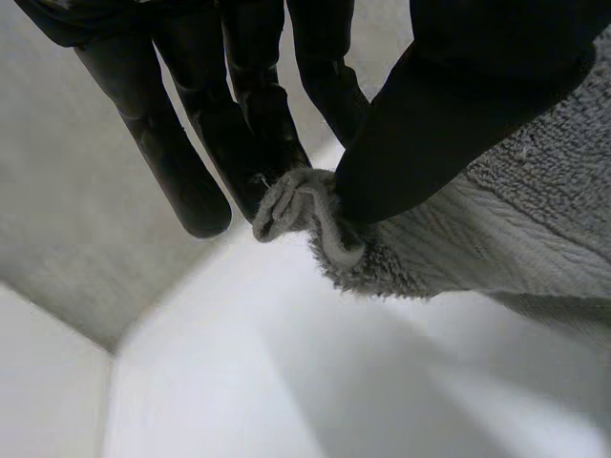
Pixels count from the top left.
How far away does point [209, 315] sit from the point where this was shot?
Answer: 45.7 cm
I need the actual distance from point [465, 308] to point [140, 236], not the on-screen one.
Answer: 48.0 cm
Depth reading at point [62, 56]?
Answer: 46.6 cm
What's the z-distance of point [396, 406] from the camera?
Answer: 22.4 cm
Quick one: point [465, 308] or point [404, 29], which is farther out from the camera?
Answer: point [404, 29]
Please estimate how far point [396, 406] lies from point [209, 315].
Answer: 29.0 cm
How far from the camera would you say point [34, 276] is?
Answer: 52.5 cm
